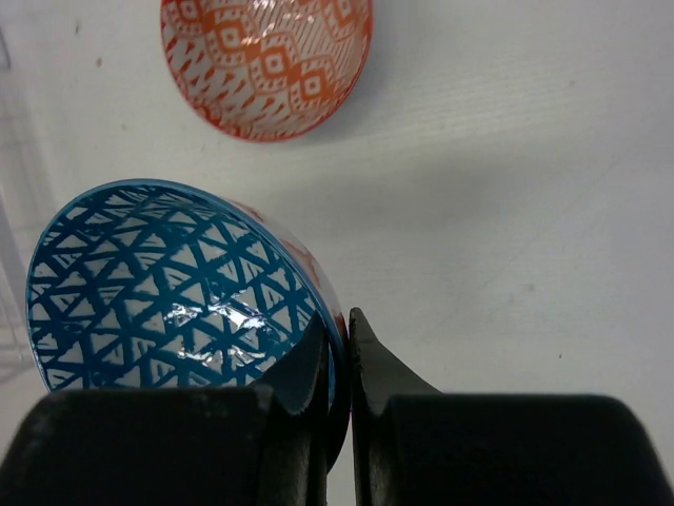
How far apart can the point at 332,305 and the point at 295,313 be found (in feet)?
0.141

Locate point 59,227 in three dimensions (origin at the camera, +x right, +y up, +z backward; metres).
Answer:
(-0.098, 0.011, -0.141)

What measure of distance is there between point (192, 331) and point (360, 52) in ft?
0.543

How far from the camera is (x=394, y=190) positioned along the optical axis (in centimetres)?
27.5

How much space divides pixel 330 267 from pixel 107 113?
201 mm

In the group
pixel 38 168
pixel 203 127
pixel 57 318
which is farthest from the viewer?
pixel 38 168

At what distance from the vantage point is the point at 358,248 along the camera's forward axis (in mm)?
290

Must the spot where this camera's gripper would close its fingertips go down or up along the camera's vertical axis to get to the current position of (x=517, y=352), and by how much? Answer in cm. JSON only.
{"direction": "down", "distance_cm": 4.6}

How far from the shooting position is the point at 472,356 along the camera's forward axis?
0.292 m

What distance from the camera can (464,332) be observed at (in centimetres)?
28.9

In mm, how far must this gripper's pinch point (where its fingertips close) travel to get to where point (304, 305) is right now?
19

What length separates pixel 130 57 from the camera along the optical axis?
0.291 meters

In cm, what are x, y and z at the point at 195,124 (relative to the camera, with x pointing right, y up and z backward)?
(-10.7, 9.6, -29.3)

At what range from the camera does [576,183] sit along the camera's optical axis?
0.822 ft

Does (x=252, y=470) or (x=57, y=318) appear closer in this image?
(x=252, y=470)

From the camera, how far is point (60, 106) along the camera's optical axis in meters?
0.312

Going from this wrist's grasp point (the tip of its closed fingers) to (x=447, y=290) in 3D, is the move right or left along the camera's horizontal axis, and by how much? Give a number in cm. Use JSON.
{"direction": "right", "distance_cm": 7.1}

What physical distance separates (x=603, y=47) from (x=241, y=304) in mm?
241

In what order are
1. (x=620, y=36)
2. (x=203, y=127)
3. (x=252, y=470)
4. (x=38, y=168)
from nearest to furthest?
(x=252, y=470), (x=620, y=36), (x=203, y=127), (x=38, y=168)

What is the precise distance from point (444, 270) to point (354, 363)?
19.7 centimetres

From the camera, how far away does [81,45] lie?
29.6 cm

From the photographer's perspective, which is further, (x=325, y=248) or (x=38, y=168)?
(x=38, y=168)

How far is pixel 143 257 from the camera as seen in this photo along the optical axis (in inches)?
6.45

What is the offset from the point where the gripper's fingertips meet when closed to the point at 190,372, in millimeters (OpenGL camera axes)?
(-64, -30, -25)

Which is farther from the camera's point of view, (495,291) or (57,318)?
(495,291)

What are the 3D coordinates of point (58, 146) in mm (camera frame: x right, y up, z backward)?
(-225, 89, -320)

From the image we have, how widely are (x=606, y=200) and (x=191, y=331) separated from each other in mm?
245
